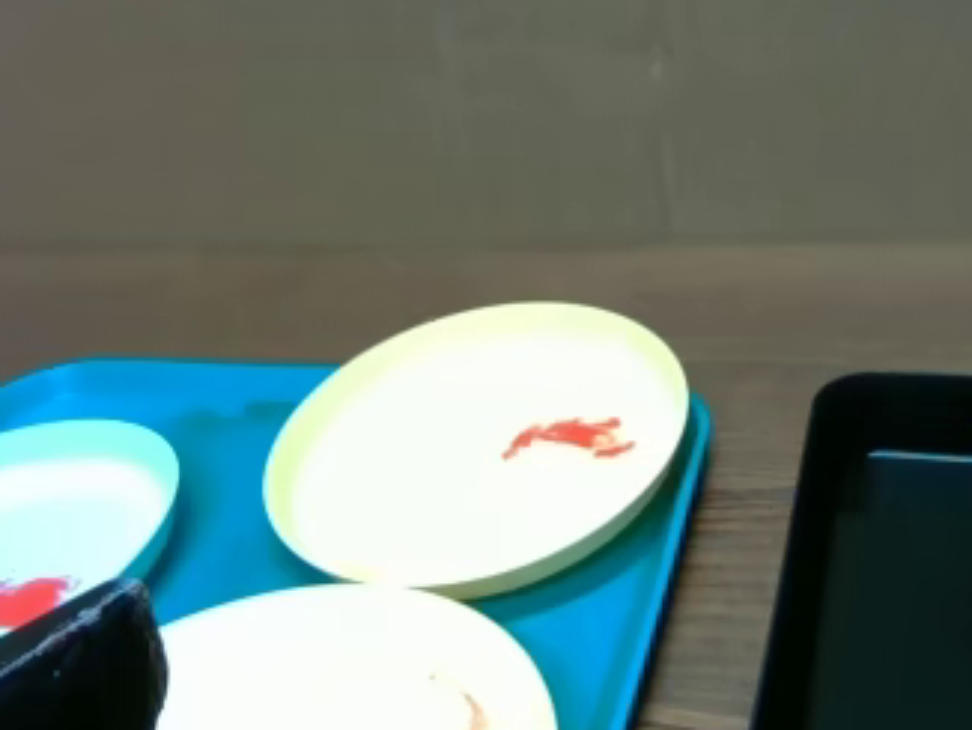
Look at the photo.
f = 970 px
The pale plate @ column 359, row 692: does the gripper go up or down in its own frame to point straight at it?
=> Go down.
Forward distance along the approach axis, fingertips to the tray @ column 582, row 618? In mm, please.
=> 192mm more.
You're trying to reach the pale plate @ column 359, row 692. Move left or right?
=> Looks like left.
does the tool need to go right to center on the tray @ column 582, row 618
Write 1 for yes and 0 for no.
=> 0
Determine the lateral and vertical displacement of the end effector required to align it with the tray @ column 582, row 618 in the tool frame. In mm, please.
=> You'd move 14mm to the left and 181mm down.
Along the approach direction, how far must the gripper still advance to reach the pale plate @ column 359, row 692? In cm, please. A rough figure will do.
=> Estimated 16cm.
